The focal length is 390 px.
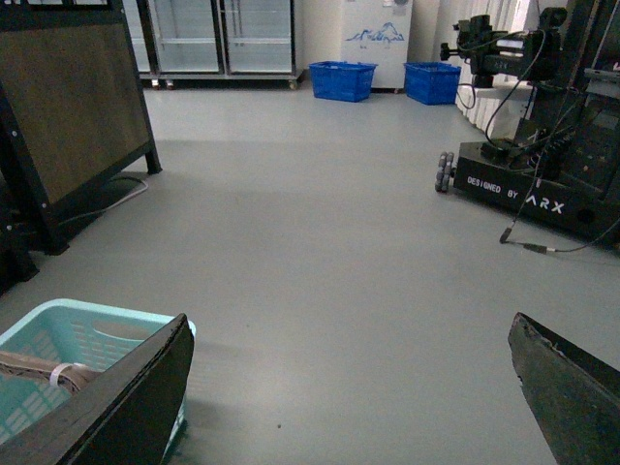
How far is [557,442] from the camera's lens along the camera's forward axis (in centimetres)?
8.2

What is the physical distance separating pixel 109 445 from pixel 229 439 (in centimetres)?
63.5

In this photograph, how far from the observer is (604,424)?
71 millimetres

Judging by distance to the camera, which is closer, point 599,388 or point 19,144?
point 599,388

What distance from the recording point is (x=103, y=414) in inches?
2.58

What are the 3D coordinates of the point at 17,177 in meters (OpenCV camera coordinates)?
(-0.749, -0.152, 0.978)

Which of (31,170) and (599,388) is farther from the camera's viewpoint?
(31,170)

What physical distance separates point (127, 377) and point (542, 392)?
0.09m

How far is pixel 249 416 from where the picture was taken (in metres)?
0.66

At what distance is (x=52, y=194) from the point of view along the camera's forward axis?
106.2cm

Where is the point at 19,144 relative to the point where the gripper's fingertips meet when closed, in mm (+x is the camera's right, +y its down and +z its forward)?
(-735, -254, 855)

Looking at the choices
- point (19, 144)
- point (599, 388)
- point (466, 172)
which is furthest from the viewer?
point (466, 172)

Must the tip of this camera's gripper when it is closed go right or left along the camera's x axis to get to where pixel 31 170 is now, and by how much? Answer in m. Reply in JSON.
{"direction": "left", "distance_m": 0.732}

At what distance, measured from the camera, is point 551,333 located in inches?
3.44

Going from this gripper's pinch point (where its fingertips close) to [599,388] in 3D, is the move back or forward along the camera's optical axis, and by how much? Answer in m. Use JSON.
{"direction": "back", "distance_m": 0.029}

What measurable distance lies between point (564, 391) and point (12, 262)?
122.6 cm

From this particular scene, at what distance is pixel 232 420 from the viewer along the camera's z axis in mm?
649

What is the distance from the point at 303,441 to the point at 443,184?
106.1 centimetres

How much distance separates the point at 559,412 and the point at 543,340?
1.5 cm

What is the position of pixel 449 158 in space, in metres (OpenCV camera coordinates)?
(0.495, -0.282, 1.376)

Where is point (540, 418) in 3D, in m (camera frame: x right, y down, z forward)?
(0.051, 0.040, 0.085)

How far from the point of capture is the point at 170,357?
0.08 meters

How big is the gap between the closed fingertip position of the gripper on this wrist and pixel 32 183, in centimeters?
117.0

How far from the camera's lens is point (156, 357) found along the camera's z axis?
0.08 meters

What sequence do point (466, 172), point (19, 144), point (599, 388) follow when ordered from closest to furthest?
point (599, 388)
point (19, 144)
point (466, 172)

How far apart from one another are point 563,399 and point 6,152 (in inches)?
47.46
